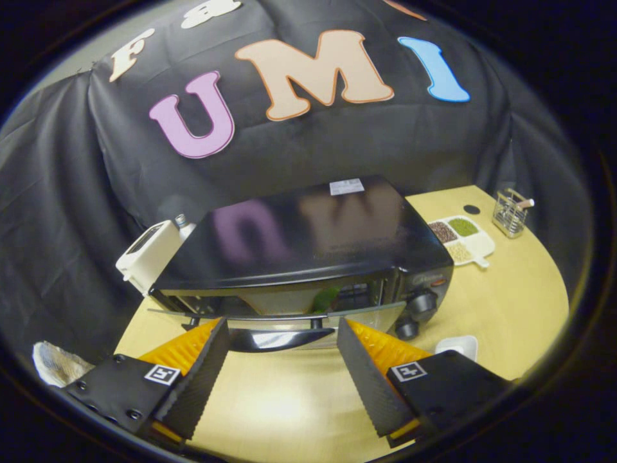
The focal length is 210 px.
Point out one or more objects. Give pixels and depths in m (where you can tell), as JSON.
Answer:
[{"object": "small white dish", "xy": [456, 347]}, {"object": "black toaster oven", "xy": [301, 244], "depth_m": 0.213}, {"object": "white box-shaped appliance", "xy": [148, 256], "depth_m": 0.406}, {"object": "wire holder", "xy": [510, 213]}, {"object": "dark handle", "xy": [281, 339]}, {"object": "yellow table", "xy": [513, 308]}]

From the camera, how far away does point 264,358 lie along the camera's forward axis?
278 mm

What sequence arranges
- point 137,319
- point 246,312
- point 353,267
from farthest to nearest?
point 137,319
point 246,312
point 353,267

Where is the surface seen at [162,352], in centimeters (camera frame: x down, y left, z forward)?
(7.2, 7.5, 7.2)

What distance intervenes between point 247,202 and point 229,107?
1.250 ft

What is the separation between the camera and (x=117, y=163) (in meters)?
0.531

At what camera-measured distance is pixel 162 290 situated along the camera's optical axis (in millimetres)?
203

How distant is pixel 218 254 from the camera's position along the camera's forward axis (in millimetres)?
236

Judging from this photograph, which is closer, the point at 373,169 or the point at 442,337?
the point at 442,337

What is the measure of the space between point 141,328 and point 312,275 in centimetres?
53.0

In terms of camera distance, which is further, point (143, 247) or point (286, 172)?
point (286, 172)

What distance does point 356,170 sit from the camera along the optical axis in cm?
59.2

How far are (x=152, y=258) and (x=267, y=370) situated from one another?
407mm

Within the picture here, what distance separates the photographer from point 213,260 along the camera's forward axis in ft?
0.748

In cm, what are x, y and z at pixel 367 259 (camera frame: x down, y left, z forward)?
(2.7, -5.0, 17.3)

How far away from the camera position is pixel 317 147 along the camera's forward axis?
55.0 cm

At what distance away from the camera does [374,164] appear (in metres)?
0.574

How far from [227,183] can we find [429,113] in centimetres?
68.9
